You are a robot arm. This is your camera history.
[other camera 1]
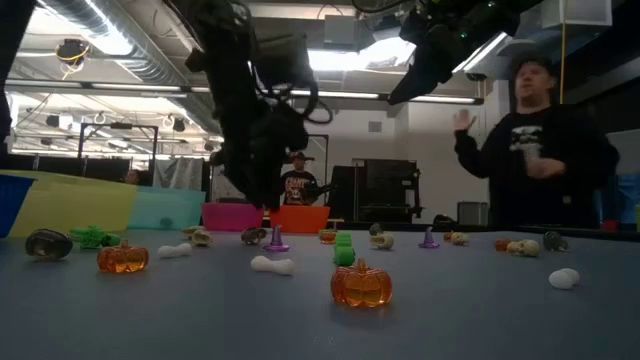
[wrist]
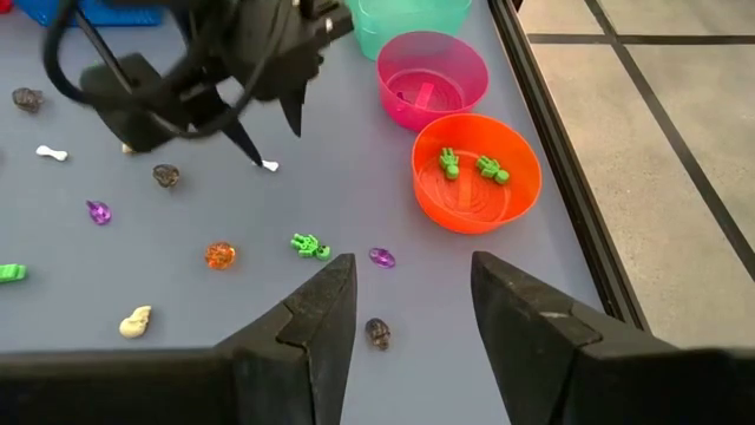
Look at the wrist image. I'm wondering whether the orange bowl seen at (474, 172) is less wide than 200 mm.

yes

